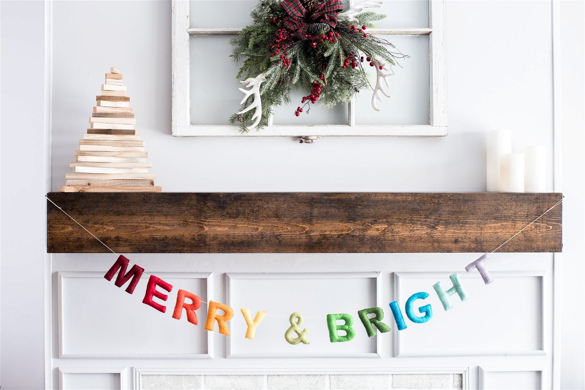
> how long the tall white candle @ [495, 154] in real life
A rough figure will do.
Around 0.2 meters, longest side.
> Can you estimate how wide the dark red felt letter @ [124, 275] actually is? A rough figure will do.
0.1 meters wide.
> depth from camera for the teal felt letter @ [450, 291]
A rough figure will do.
Looks like 1.4 meters.
